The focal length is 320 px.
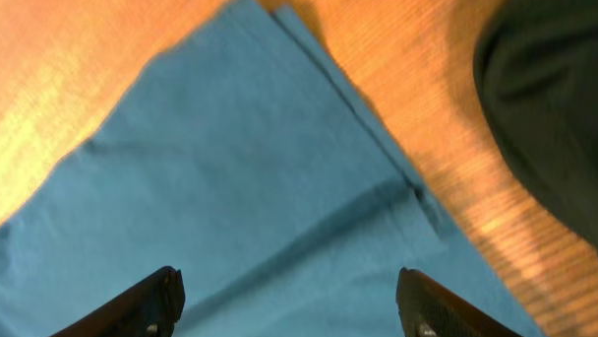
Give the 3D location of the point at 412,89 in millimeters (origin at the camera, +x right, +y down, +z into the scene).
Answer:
(73, -51, 206)

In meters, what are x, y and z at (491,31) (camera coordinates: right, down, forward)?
(0.104, -0.074, 0.172)

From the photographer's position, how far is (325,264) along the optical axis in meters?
0.235

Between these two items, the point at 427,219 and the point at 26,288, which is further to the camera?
the point at 26,288

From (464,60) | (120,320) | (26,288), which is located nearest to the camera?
(120,320)

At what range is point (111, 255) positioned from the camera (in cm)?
30.9

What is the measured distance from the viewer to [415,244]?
213 millimetres

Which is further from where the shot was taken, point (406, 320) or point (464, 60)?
point (464, 60)

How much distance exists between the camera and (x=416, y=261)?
8.41 inches

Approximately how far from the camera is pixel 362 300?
0.748ft

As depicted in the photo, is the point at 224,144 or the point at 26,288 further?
the point at 26,288

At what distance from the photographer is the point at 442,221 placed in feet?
0.678

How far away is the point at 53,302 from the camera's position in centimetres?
34.5

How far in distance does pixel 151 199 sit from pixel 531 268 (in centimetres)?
28.9

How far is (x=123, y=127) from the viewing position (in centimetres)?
29.1

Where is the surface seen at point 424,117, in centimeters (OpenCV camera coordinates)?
(8.0, -3.2, 20.5)

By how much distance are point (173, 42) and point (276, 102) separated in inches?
4.32

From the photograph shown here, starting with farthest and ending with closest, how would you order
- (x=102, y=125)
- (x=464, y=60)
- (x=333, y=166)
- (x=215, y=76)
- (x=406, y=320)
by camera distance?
(x=102, y=125)
(x=215, y=76)
(x=333, y=166)
(x=464, y=60)
(x=406, y=320)

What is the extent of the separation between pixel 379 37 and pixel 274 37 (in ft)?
0.248

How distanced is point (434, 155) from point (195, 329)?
0.806ft

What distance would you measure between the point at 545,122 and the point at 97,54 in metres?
0.353

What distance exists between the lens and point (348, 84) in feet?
0.718

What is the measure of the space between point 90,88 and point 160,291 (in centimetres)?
29.7
